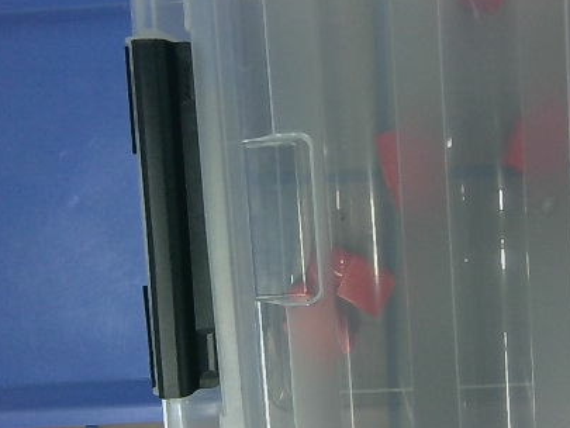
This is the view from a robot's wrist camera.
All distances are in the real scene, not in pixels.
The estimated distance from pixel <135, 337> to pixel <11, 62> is 223 mm.
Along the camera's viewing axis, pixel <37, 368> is 524 mm out.
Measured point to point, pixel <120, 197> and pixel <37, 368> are 149 mm apart.
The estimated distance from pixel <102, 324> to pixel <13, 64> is 204 mm.
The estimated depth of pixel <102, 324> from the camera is 515 mm.
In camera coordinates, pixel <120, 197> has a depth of 505 mm.
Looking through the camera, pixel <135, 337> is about 513 mm away.
